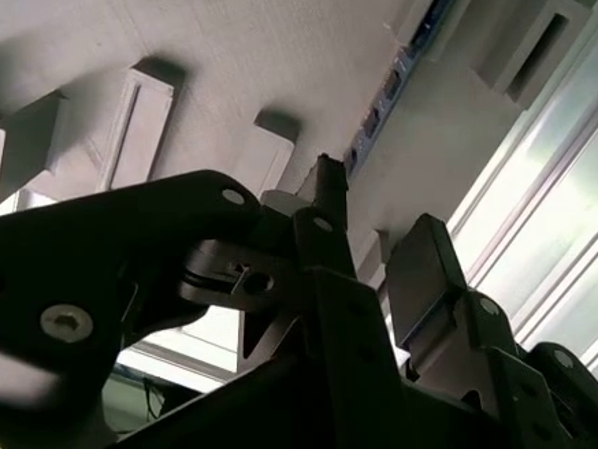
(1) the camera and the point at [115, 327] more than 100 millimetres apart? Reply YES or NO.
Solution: NO
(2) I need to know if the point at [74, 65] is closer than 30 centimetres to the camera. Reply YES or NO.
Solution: YES
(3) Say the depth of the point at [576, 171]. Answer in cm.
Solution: Somewhere near 21.7 centimetres.
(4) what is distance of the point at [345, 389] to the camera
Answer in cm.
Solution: Estimated at 7.3 centimetres.
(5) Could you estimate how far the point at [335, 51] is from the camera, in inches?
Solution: 7.8 inches from the camera.
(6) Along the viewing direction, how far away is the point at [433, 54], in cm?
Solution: The camera is 17.3 centimetres from the point at [433, 54].
